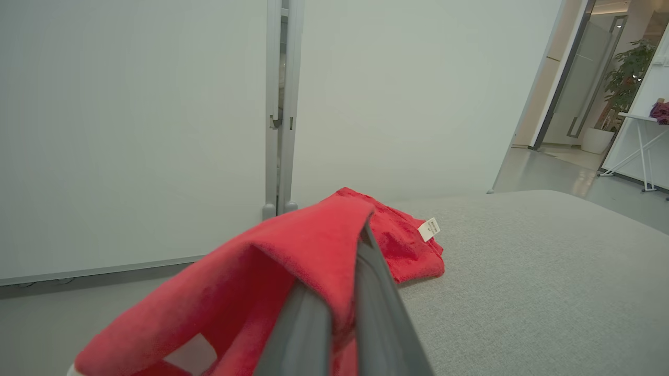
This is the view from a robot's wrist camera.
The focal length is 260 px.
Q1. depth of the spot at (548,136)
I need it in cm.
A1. approximately 362.7 cm

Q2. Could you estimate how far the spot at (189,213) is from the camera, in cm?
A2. approximately 70.6 cm

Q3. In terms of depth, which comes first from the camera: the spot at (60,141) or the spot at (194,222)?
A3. the spot at (60,141)

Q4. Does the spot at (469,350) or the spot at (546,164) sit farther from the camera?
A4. the spot at (546,164)

